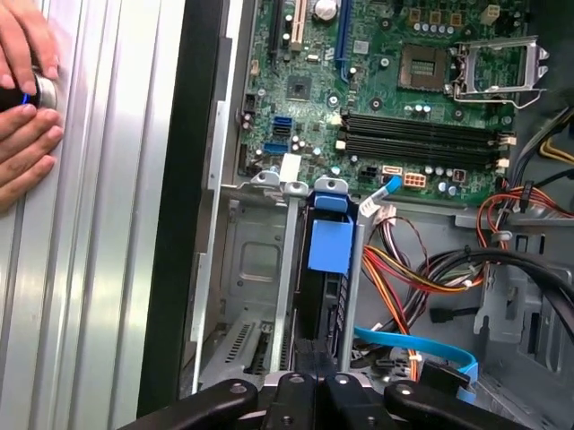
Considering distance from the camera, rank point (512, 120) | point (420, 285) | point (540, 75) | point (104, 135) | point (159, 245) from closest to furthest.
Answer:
point (159, 245), point (420, 285), point (540, 75), point (512, 120), point (104, 135)

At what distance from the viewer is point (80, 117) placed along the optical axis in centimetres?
35.0

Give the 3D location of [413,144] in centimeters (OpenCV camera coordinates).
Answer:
(11.3, -6.7, 31.5)

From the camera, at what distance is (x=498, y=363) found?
11.91 inches

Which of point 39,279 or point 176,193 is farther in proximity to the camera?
point 39,279

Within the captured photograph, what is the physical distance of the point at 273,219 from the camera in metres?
0.338

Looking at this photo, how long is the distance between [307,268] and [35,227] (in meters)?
0.309

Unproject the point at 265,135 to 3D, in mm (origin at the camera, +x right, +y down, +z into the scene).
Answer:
(-20, -77, 325)

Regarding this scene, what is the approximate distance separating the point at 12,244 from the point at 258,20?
12.85 inches

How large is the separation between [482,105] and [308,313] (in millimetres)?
262

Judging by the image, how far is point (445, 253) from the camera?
0.955 ft

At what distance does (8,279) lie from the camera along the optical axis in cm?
35.1

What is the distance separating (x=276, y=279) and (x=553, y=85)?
285 mm

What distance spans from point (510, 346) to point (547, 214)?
111 mm

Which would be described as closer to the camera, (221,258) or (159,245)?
(159,245)

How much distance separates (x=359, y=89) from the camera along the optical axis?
32.3 cm

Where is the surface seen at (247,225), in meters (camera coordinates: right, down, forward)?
(-0.038, 0.005, 0.340)

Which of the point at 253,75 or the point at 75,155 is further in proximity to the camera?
the point at 75,155

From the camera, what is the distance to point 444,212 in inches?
12.98

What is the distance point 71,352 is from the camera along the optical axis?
0.350m

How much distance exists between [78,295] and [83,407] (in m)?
0.112

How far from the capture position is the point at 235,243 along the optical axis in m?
0.340

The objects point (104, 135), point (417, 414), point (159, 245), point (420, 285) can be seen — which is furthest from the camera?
point (104, 135)
